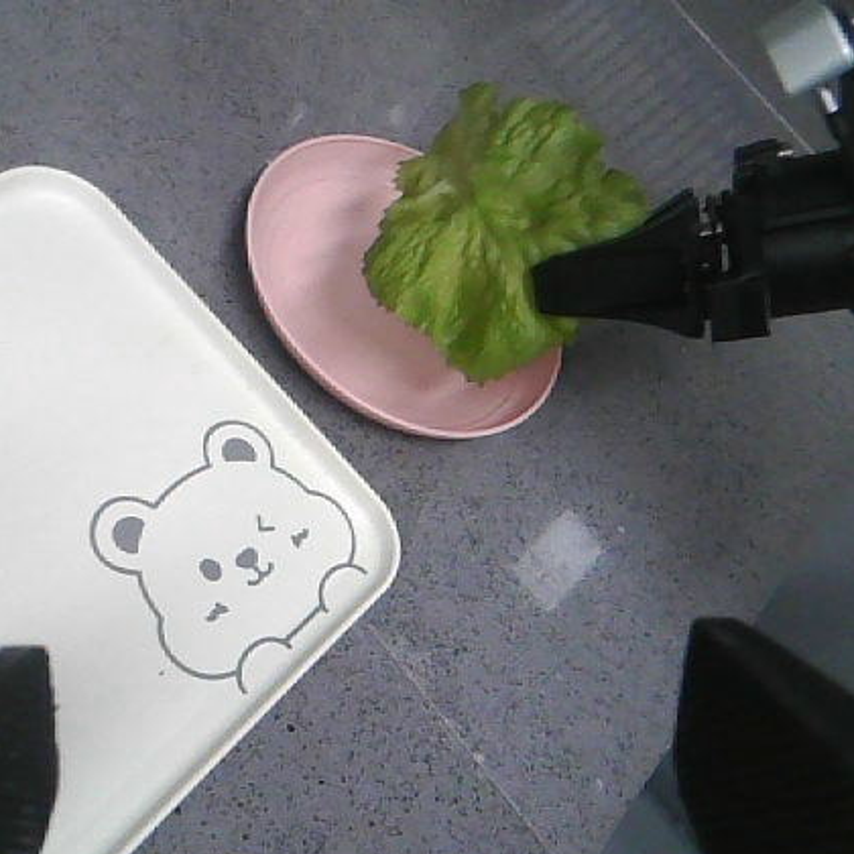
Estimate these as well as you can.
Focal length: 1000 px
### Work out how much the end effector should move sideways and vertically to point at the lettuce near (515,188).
7.8 centimetres to the right; 1.1 centimetres up

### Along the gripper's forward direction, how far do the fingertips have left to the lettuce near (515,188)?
about 38.1 centimetres

